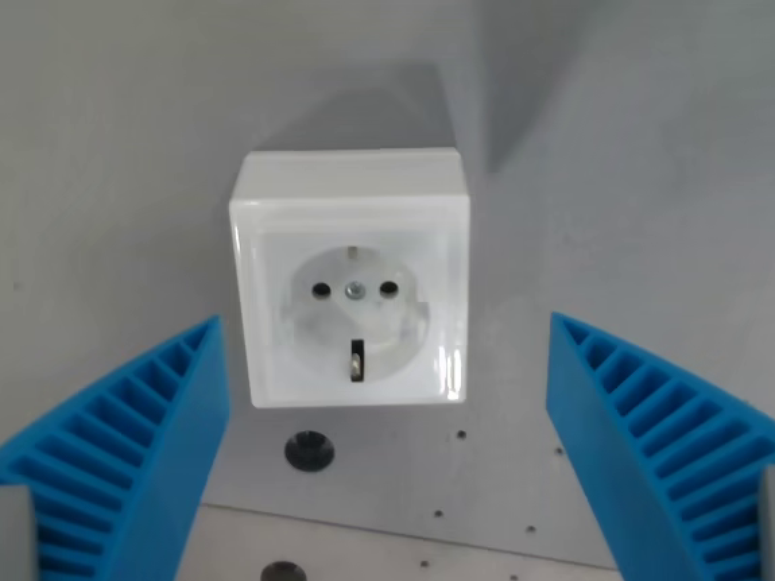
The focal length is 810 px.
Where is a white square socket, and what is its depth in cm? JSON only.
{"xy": [351, 239], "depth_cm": 20.7}
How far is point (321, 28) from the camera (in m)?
0.230
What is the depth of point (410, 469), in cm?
29.9
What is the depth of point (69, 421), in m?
0.111
